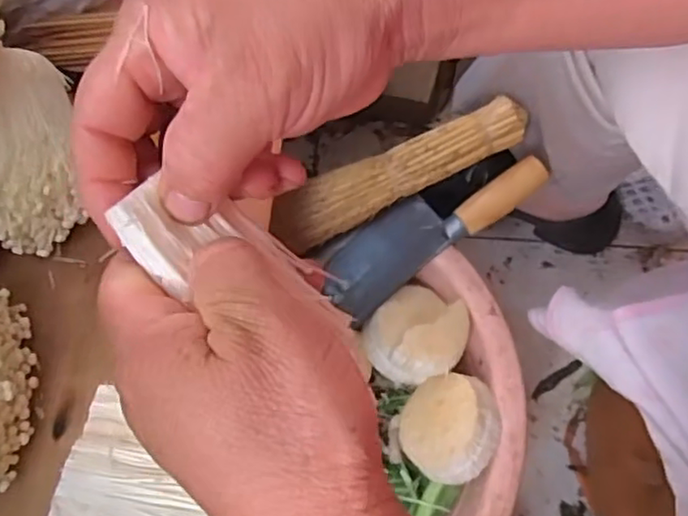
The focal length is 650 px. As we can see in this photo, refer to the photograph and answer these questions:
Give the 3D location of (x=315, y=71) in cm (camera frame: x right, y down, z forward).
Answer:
(-0.9, -5.6, 19.3)

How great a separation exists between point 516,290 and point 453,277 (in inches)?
7.74

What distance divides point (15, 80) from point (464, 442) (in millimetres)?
400

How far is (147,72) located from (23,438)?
11.31 inches

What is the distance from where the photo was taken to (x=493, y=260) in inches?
28.77

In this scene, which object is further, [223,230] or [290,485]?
[223,230]

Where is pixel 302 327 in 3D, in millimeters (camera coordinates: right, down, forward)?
(-12, 20, 187)

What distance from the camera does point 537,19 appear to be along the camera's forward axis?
0.784ft

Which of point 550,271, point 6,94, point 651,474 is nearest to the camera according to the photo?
point 6,94

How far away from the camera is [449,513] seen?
0.51 m

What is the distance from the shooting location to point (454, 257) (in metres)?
0.56

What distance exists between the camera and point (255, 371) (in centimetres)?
17.6

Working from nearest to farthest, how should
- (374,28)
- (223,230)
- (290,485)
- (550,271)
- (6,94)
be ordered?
(290,485)
(374,28)
(223,230)
(6,94)
(550,271)

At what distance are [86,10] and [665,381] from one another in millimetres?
490

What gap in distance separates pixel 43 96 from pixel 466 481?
413mm

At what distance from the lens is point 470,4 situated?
22.6cm

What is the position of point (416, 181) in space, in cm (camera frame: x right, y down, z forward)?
(6.1, -6.4, 53.9)

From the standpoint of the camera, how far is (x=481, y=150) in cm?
53.4

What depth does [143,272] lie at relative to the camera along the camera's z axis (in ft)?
0.71

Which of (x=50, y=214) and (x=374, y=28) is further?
(x=50, y=214)

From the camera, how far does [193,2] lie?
7.66 inches

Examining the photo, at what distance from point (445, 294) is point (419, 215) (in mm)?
74

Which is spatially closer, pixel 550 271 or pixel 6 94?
pixel 6 94
